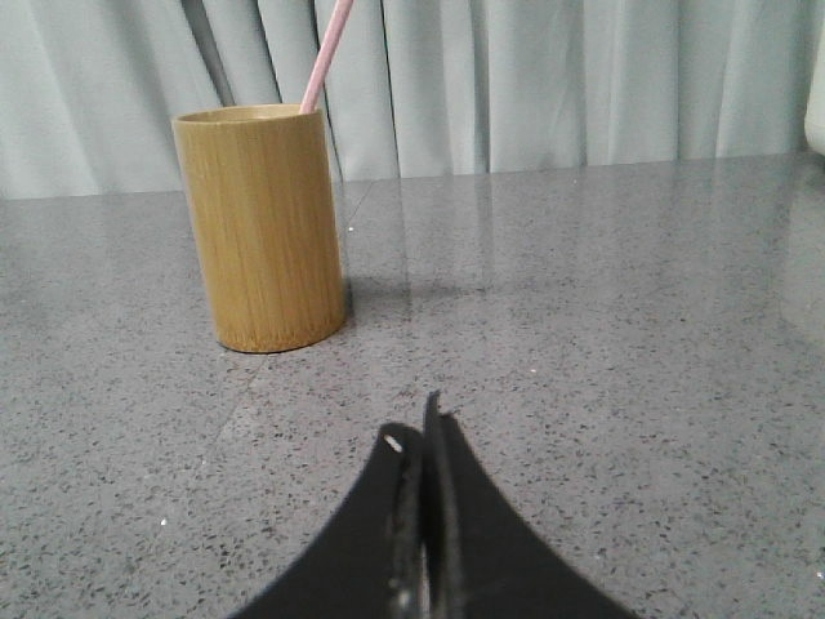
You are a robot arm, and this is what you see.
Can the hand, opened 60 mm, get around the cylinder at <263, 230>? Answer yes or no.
No
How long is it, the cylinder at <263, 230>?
149 mm
